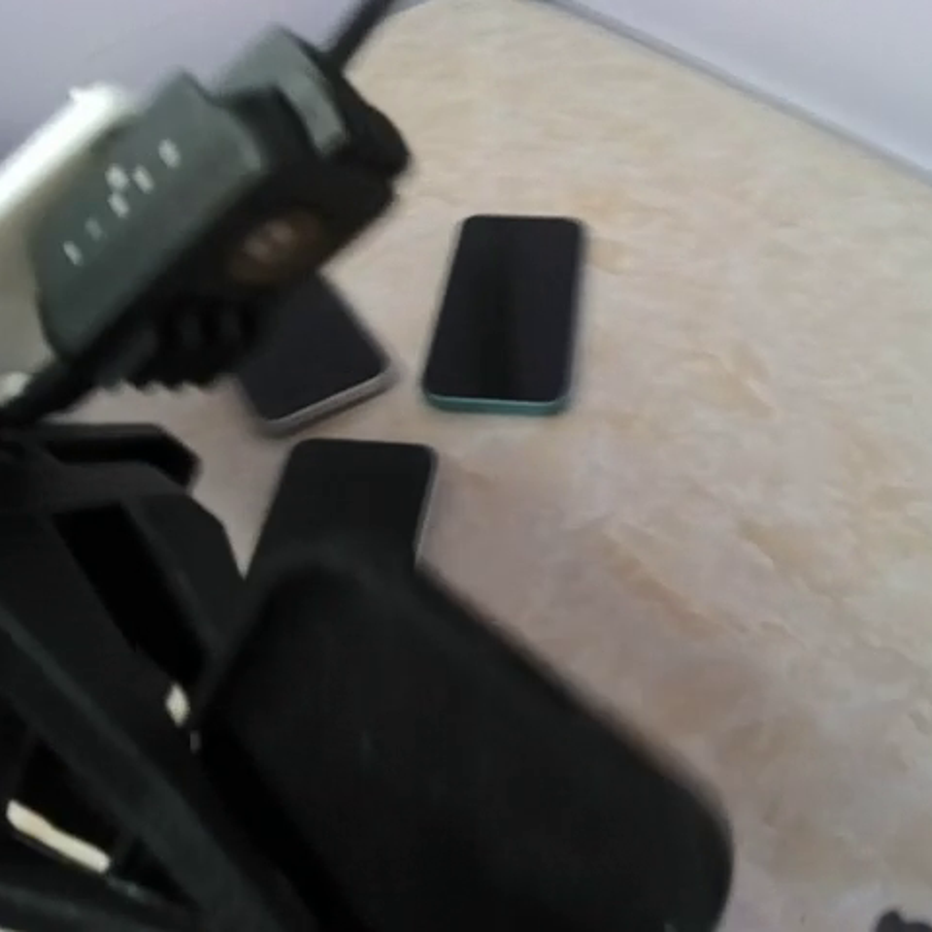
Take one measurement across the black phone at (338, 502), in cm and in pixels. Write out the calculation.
Real size ≈ 6.9 cm
Opposite edges: (272, 502), (428, 502)
Size in pixels = 428 - 272 = 156 px
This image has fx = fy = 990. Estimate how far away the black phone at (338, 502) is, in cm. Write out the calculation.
Depth = focal length * real size / size in pixels = 990 * 6.9 / 156 = 43.8 cm
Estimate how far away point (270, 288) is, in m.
0.145
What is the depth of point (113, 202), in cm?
12.1
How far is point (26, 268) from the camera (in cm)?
13.7
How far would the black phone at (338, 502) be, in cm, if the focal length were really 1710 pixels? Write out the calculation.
Depth = focal length * real size / size in pixels = 1710 * 6.9 / 156 = 75.6 cm
